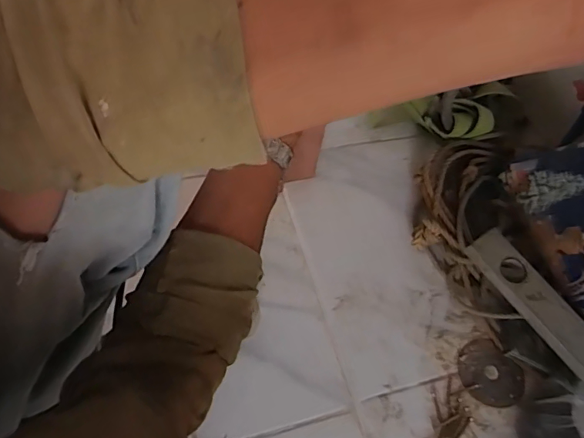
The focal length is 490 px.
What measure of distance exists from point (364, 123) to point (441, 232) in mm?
250

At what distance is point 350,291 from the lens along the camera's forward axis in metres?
0.665

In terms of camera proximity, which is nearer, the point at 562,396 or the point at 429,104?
the point at 562,396

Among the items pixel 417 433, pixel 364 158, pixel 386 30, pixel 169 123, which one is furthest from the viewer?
pixel 364 158

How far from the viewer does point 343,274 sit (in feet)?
2.237

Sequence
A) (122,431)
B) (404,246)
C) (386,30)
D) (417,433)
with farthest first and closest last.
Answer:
(404,246) → (417,433) → (122,431) → (386,30)

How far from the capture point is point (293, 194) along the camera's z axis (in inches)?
29.87

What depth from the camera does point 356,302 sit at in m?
0.655

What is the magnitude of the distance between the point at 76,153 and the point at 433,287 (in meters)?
0.578

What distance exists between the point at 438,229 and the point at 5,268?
1.806ft

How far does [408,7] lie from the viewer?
0.155 m

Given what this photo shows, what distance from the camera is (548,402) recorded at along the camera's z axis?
0.573 metres

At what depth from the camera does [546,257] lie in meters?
0.642

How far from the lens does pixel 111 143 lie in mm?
193

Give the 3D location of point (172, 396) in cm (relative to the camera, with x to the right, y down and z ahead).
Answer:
(-8.0, 11.9, 32.6)

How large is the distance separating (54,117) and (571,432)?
2.041 ft

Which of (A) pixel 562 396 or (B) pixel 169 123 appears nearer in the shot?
(B) pixel 169 123

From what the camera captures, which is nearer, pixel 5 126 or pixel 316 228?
pixel 5 126

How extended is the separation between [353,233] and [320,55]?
0.565 m

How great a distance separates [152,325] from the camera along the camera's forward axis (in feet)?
1.128

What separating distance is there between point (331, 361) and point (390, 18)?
20.64 inches

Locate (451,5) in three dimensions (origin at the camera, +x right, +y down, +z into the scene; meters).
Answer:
(0.050, -0.067, 0.151)

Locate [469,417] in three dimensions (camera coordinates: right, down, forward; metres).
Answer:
(0.219, 0.245, 0.585)
